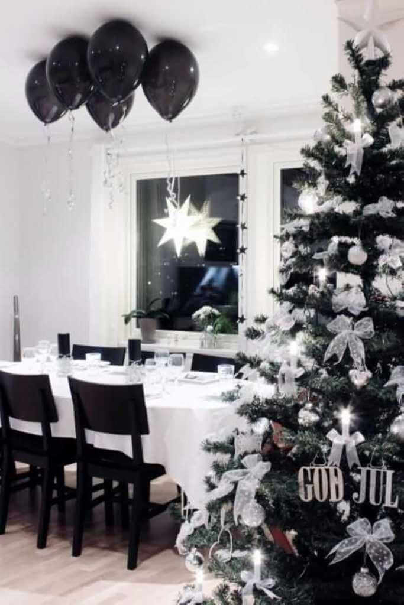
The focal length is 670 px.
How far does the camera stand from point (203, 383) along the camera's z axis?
3.76m

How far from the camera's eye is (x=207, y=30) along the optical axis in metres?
3.74

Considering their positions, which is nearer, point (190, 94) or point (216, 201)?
point (190, 94)

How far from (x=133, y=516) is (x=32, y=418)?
2.51 feet

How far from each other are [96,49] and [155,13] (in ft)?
1.21

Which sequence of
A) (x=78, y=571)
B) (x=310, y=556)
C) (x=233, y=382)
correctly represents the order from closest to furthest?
(x=310, y=556), (x=78, y=571), (x=233, y=382)

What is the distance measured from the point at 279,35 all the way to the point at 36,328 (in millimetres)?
3724

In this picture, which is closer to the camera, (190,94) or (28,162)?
(190,94)

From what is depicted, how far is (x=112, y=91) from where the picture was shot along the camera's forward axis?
11.7 ft

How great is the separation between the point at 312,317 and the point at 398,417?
0.36 m

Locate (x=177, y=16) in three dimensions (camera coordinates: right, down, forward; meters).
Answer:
(-0.13, -1.52, 3.56)

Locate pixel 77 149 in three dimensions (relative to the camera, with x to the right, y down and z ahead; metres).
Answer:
(-1.14, -1.41, 6.14)

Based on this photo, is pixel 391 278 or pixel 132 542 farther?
pixel 132 542

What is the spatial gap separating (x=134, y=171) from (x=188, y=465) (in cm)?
373

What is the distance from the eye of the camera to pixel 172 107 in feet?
12.5

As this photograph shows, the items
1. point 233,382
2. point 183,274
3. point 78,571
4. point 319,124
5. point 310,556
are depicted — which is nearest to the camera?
point 310,556

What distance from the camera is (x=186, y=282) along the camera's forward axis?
236 inches

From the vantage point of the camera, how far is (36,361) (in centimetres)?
439

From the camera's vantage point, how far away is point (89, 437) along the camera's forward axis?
10.8 feet

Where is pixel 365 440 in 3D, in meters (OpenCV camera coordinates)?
(0.43, 0.36, 1.74)

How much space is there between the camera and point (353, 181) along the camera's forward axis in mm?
1827

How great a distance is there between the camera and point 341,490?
5.62 ft

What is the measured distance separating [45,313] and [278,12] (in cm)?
377
